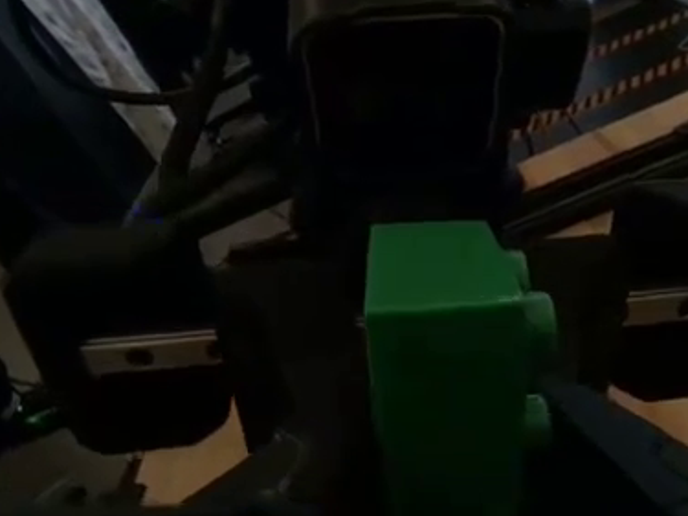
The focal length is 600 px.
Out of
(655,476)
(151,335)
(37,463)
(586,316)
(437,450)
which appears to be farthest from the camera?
(37,463)

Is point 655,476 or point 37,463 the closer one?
point 655,476

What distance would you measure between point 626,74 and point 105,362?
2950 millimetres

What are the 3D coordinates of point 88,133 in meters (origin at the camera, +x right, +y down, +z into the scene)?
(-1.554, -0.762, 3.847)

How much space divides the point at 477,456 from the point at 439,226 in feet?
0.119

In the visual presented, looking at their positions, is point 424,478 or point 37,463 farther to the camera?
point 37,463

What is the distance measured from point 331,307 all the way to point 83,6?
4583 mm

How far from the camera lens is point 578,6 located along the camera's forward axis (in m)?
0.133

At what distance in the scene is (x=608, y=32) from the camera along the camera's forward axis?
310.3cm

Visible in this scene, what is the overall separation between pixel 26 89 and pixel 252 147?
10.239 ft

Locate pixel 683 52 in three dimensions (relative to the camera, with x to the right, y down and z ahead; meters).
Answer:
(1.516, -0.917, 2.546)

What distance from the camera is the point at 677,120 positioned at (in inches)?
26.60

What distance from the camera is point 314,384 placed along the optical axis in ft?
0.401

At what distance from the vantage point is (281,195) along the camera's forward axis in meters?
1.033

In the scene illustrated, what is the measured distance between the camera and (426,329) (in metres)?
0.075

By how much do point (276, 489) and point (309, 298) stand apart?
0.238 feet

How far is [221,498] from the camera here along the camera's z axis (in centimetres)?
6.1

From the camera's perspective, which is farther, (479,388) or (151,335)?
(151,335)

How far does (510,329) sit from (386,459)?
1.01 inches

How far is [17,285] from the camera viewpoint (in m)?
0.138

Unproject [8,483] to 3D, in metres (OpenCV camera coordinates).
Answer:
(-1.262, 0.857, 2.339)

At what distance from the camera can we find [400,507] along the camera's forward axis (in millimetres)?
84

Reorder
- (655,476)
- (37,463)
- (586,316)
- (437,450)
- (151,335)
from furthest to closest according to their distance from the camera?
(37,463) > (151,335) > (586,316) > (437,450) > (655,476)
